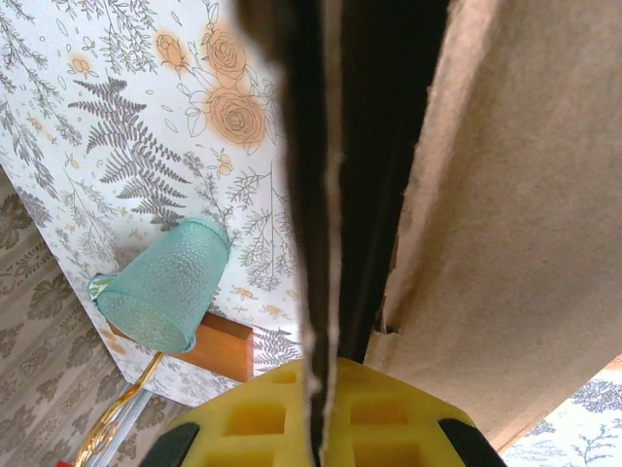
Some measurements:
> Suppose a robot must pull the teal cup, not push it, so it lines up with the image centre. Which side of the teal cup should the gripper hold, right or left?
right
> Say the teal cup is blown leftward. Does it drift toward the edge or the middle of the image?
the edge
